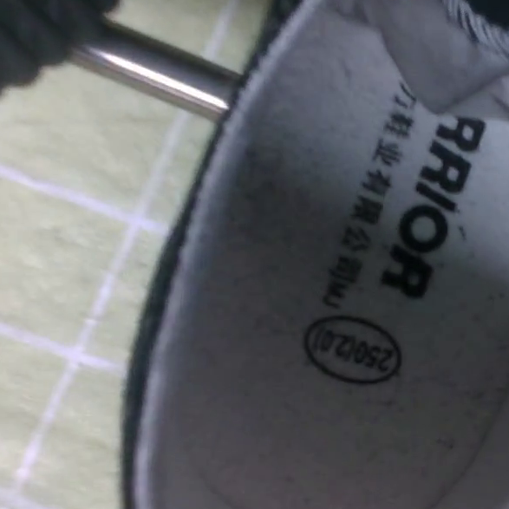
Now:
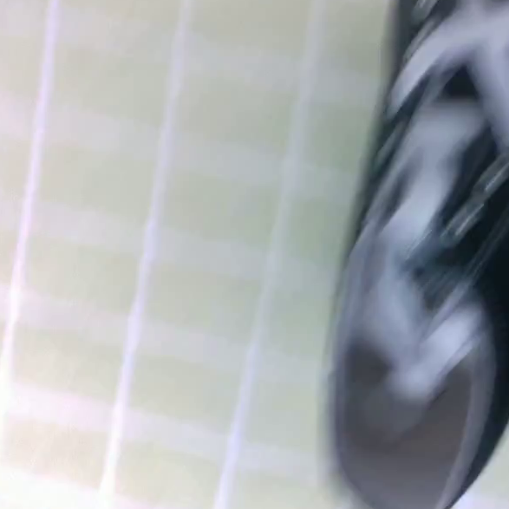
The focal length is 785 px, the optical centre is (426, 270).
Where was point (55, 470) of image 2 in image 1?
out of view
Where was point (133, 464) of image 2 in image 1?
out of view
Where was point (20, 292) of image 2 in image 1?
out of view
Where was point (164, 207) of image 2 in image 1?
out of view
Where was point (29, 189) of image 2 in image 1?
out of view
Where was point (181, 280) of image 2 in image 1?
out of view
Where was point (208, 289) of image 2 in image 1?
out of view
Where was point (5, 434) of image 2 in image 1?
out of view
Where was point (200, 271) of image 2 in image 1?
out of view
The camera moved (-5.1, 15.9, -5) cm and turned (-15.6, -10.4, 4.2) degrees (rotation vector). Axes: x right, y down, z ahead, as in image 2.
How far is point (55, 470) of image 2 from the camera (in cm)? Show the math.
Match in image 1: out of view, so can't triangulate
Estimated depth: about 33.0 cm
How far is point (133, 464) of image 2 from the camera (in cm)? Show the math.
Match in image 1: out of view, so can't triangulate
Estimated depth: about 32.9 cm
